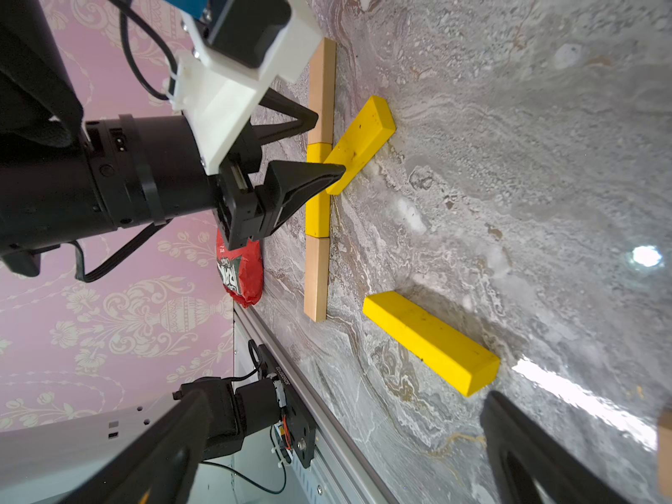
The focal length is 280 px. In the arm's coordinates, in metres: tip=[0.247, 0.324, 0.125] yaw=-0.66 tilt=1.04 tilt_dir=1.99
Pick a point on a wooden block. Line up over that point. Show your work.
Wooden block: at (448, 352)
Spot straight below the gripper: (510, 340)
Gap right in the image ≈ -0.022 m
Gap up in the image ≈ -0.008 m
Image right, in the arm's axes = (cos(yaw), sin(yaw)) = (cos(-0.66), sin(-0.66)) = (0.790, -0.613)
Image up, in the arm's axes = (-sin(yaw), cos(yaw)) = (0.613, 0.790)
Move = gap right · image right + gap up · image up = -0.022 · (0.790, -0.613) + (-0.008) · (0.613, 0.790) = (-0.022, 0.007) m
Target = tip + move = (0.247, 0.324) + (-0.022, 0.007) = (0.225, 0.331) m
Distance to move = √((-0.022)² + 0.007²) = 0.023 m
Already lined up (within 0.02 m)? 0.023 ≥ 0.02, so no
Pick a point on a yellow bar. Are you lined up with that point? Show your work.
Yellow bar: at (373, 128)
Spot straight below the gripper: (510, 340)
Gap right in the image ≈ -0.093 m
Gap up in the image ≈ 0.130 m
Image right, in the arm's axes = (cos(yaw), sin(yaw)) = (cos(-0.66), sin(-0.66)) = (0.790, -0.613)
Image up, in the arm's axes = (-sin(yaw), cos(yaw)) = (0.613, 0.790)
Move = gap right · image right + gap up · image up = -0.093 · (0.790, -0.613) + 0.130 · (0.613, 0.790) = (0.006, 0.160) m
Target = tip + move = (0.247, 0.324) + (0.006, 0.160) = (0.253, 0.484) m
Distance to move = √(0.006² + 0.160²) = 0.160 m
Lined up (within 0.02 m)? 0.160 ≥ 0.02, so no
